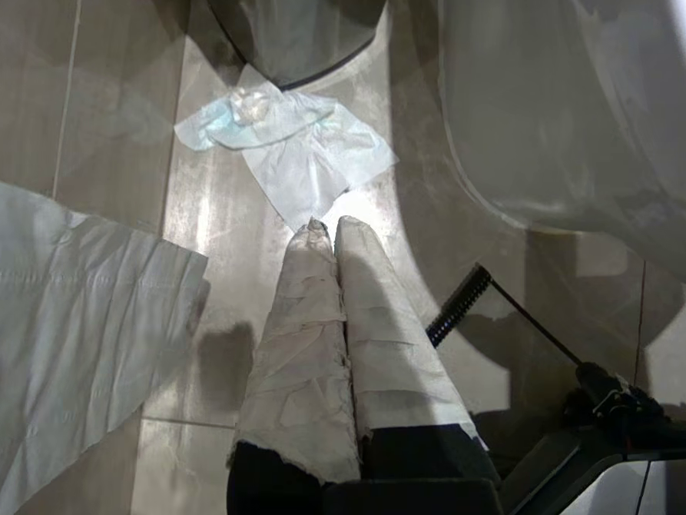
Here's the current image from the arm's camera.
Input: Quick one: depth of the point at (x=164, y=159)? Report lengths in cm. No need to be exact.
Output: Approximately 60 centimeters.
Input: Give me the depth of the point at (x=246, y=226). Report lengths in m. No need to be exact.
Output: That's 0.62 meters.
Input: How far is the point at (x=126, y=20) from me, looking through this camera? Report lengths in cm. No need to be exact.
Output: 44 centimeters, roughly.
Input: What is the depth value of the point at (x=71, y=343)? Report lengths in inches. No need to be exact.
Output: It's roughly 7 inches from the lens.
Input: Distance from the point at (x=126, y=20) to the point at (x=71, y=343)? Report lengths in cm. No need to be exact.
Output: Around 38 centimeters.
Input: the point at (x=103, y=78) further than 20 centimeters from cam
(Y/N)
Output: Y.
